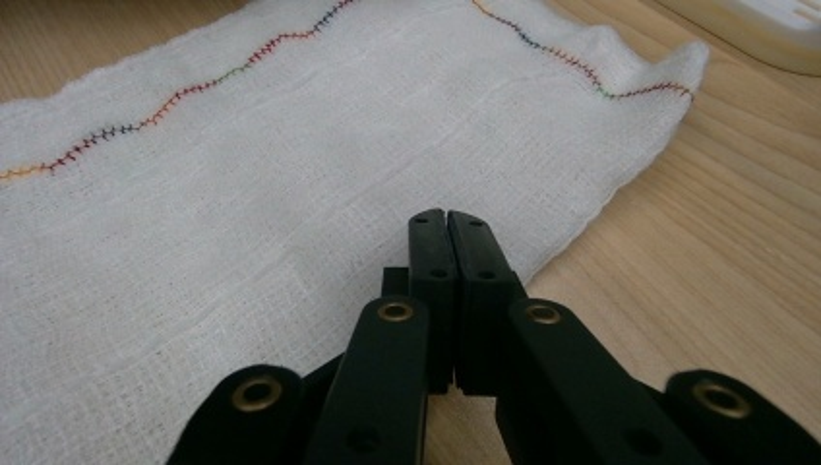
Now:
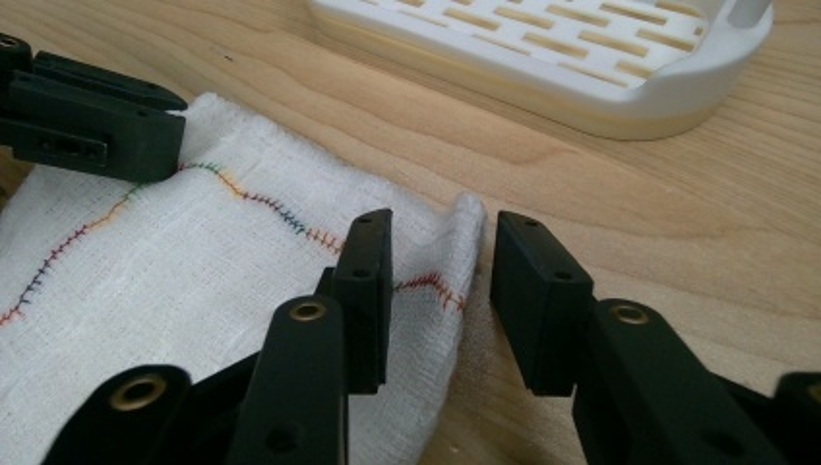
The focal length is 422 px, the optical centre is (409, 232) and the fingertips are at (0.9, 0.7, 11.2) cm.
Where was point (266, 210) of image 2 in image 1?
[508, 29]
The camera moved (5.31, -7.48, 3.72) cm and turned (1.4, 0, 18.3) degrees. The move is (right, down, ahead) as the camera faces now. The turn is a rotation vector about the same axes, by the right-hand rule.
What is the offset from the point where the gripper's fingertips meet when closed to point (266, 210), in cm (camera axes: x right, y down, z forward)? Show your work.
Match in image 1: (508, 29)
Lens distortion: small
Without the rotation = (508, 29) rotated by (-1.4, 0, -18.3) degrees = (441, 21)
Disparity in y = 21 - 210 = -189 px
Pixels from centre = 21 - 232 = -211 px
Depth = (focal length * move down - pixels from centre * move ahead) / disparity = (422 * (-7.48) - (-211) * 3.72) / (-189) = (-3156.56 - (-784.92)) / (-189) = -2371.64 / (-189) = 12.5 cm
Right of the camera = (x - centre x) * depth / focal length = (266 - 409) * 12.5 / 422 = -4.2 cm
Down from the camera = (y - centre y) * depth / focal length = (210 - 232) * 12.5 / 422 = -0.7 cm
From the fingertips = (right, down, depth) - fingertips = (-4.2, -0.7, 12.5) - (0.9, 0.7, 11.2) = (-5.1, -1.4, 1.3) cm
Would the fingertips close on that exact spot? no
